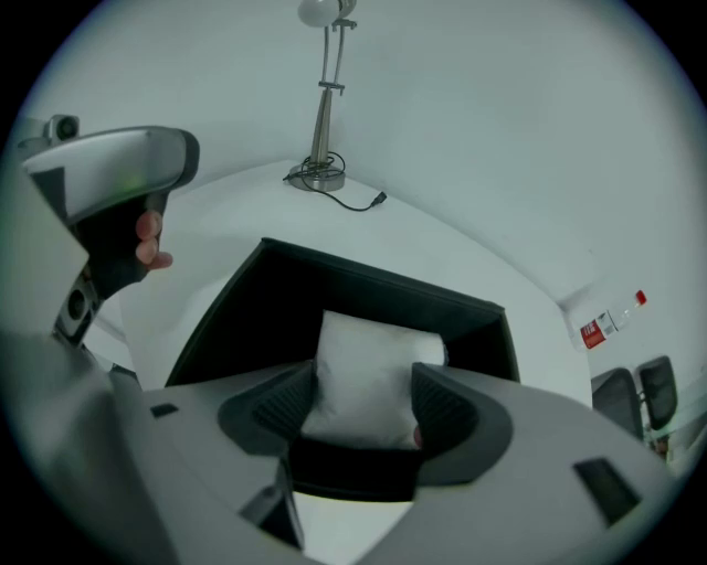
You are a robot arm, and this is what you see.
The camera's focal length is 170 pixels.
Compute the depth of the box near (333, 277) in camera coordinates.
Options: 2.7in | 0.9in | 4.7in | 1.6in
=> 4.7in
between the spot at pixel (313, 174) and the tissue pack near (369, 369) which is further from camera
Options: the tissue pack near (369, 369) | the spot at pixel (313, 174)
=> the spot at pixel (313, 174)
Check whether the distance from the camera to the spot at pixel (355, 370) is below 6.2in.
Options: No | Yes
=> Yes
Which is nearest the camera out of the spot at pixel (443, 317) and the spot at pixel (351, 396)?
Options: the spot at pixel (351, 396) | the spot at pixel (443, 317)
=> the spot at pixel (351, 396)
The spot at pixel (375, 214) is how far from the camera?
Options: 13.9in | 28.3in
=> 13.9in
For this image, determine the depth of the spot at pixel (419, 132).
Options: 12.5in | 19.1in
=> 12.5in
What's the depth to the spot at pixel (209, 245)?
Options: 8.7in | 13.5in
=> 8.7in
